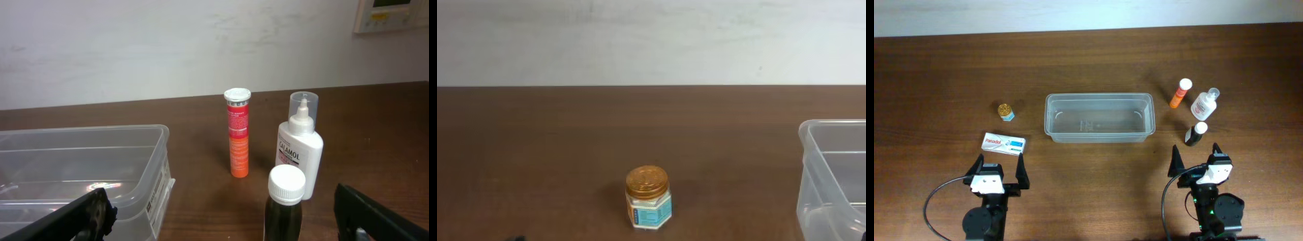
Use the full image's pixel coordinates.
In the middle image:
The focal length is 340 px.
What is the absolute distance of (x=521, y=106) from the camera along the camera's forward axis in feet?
1.919

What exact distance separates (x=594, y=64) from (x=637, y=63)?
79mm

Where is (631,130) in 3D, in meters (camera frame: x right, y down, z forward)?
(-0.028, 0.014, 0.498)

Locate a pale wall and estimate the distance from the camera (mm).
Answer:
[675,8], 571 mm

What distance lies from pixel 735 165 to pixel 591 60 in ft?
1.144

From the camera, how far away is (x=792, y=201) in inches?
13.34

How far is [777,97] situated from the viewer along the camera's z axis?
1.848ft

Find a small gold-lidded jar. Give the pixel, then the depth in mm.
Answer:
[649,198], 303 mm

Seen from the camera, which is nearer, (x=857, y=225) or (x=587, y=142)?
(x=857, y=225)

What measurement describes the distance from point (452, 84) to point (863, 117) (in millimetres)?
726

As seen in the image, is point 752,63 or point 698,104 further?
point 752,63

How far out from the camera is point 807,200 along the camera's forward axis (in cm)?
30.4

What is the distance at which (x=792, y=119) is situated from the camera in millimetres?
494

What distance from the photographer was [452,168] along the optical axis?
1.435 feet

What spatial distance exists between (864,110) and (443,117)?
2.185 ft

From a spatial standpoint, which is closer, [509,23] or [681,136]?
[681,136]

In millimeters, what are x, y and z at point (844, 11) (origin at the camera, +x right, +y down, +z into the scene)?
(330, -189, 540)

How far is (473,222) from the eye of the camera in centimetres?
35.3

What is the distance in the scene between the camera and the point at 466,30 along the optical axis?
627 mm
